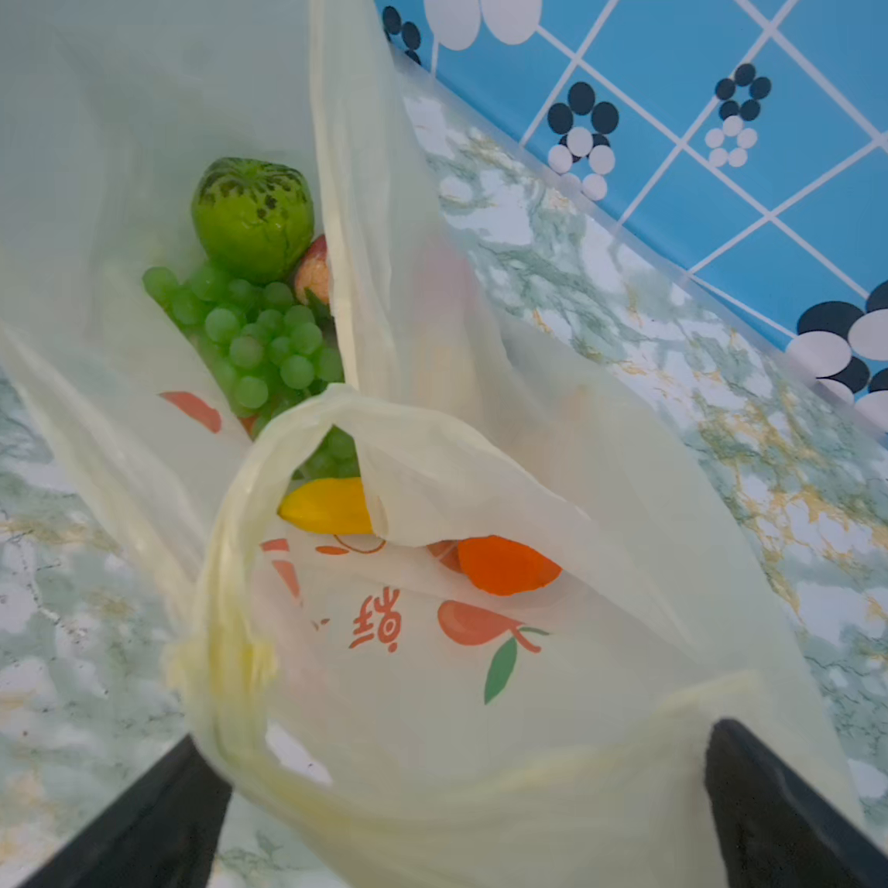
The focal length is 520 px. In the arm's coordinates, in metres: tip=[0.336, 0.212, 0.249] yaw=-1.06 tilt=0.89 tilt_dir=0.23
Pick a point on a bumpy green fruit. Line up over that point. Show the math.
Bumpy green fruit: pixel (252, 198)
Where the gripper would land: (326, 697)
Gap right in the image ≈ -0.076 m
Gap up in the image ≈ 0.253 m
Image right, in the arm's axes = (cos(yaw), sin(yaw)) = (cos(-1.06), sin(-1.06)) = (0.489, -0.872)
Image up, in the arm's axes = (-sin(yaw), cos(yaw)) = (0.872, 0.489)
Move = gap right × image right + gap up × image up = -0.076 × (0.489, -0.872) + 0.253 × (0.872, 0.489) = (0.183, 0.190) m
Target = tip + move = (0.336, 0.212) + (0.183, 0.190) = (0.519, 0.402) m
Length of the move = √(0.183² + 0.190²) = 0.264 m
Lined up before moving (within 0.02 m)? 0.264 ≥ 0.02, so no
